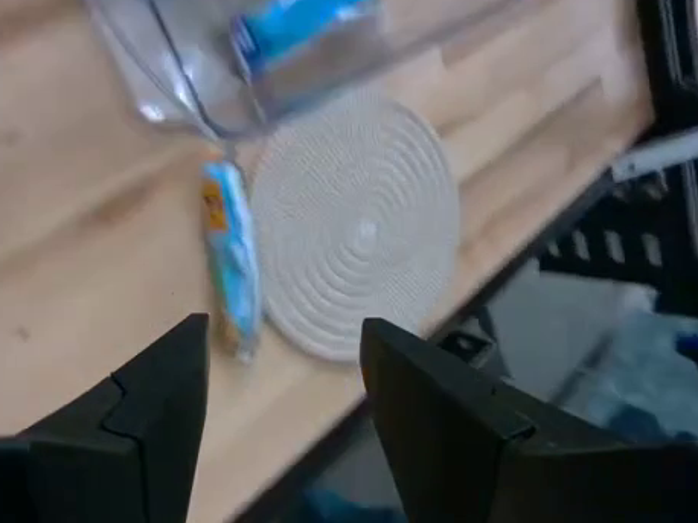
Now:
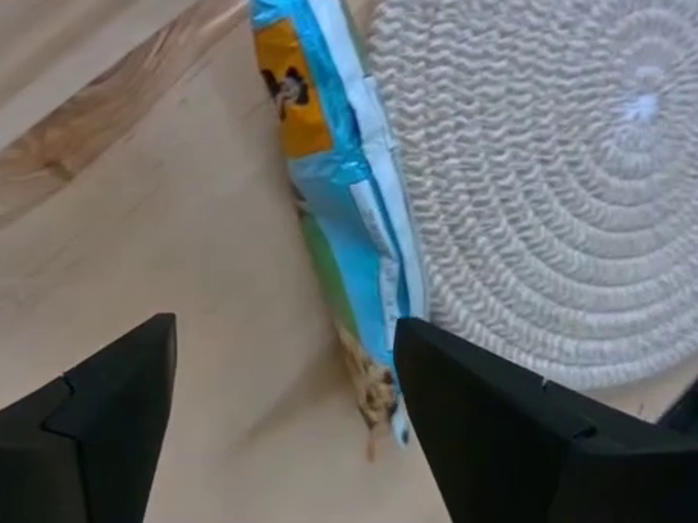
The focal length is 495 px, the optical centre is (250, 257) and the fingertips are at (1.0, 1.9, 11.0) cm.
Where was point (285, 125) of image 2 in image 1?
[210, 219]
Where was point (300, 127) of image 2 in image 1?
[216, 221]
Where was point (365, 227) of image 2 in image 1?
[238, 265]
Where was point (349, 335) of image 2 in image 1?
[225, 310]
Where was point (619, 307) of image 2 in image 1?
[353, 320]
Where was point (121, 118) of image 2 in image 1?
[138, 202]
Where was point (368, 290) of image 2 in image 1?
[235, 291]
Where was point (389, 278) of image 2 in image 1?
[245, 288]
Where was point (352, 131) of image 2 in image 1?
[238, 226]
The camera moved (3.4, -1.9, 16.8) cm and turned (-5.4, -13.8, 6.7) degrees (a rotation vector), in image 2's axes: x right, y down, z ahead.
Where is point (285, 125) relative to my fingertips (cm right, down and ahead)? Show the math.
In image 1: (210, 219)
Lens distortion: small
Corrected for the turn = (210, 219) rotated by (5.4, 13.8, -6.7) degrees = (323, 169)
Parallax in y = 169 - 125 = 44 px
Pixels from centre = 169 - 257 = -88 px
Depth = (focal length * move down - pixels from centre * move ahead) / parallax = (495 * (-1.9) - (-88) * 16.8) / 44 = (-940.5 - (-1478.4)) / 44 = 537.9 / 44 = 12.2 cm
Right of the camera = (x - centre x) * depth / focal length = (285 - 250) * 12.2 / 495 = 0.9 cm
Down from the camera = (y - centre y) * depth / focal length = (125 - 257) * 12.2 / 495 = -3.3 cm
Offset = (right, down, depth) - fingertips = (0.9, -3.3, 12.2) - (1.0, 1.9, 11.0) = (-0.1, -5.2, 1.2) cm
Is that point where the fingertips would close? no
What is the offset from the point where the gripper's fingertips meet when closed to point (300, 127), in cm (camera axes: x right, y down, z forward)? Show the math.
In image 1: (216, 221)
Lens distortion: small
Corrected for the turn = (216, 221) rotated by (5.4, 13.8, -6.7) degrees = (329, 170)
Parallax in y = 170 - 127 = 43 px
Pixels from centre = 170 - 257 = -87 px
Depth = (focal length * move down - pixels from centre * move ahead) / parallax = (495 * (-1.9) - (-87) * 16.8) / 43 = (-940.5 - (-1461.6)) / 43 = 521.1 / 43 = 12.1 cm
Right of the camera = (x - centre x) * depth / focal length = (300 - 250) * 12.1 / 495 = 1.2 cm
Down from the camera = (y - centre y) * depth / focal length = (127 - 257) * 12.1 / 495 = -3.2 cm
Offset = (right, down, depth) - fingertips = (1.2, -3.2, 12.1) - (1.0, 1.9, 11.0) = (0.2, -5.1, 1.1) cm
Is that point where the fingertips would close? no
